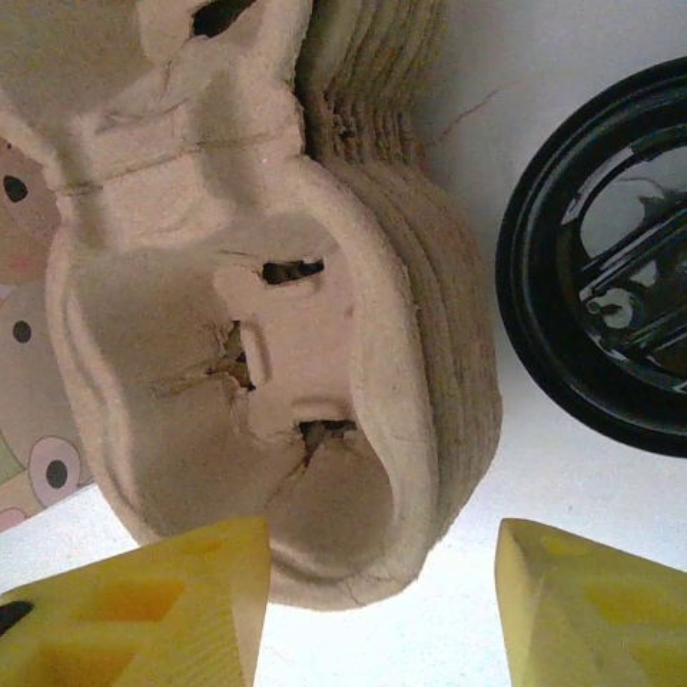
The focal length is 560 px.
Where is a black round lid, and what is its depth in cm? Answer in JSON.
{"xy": [656, 242], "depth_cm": 14.3}
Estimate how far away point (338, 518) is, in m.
0.144
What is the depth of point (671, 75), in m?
0.121
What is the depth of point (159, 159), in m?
0.133
